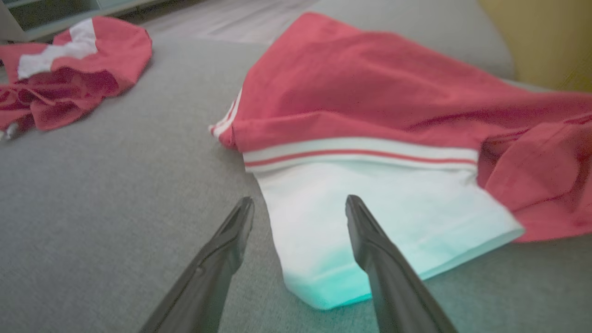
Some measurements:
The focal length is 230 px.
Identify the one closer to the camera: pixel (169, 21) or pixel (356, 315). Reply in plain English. Looks like pixel (356, 315).
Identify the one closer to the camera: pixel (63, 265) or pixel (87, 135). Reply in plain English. Looks like pixel (63, 265).
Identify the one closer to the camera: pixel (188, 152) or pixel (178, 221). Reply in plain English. Looks like pixel (178, 221).
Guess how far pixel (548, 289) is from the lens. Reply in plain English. Pixel (548, 289) sits about 11.6 cm away.
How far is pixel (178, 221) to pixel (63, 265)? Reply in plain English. Just about 8.2 cm.
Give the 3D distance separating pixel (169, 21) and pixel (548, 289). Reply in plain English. They're about 259.1 cm apart.
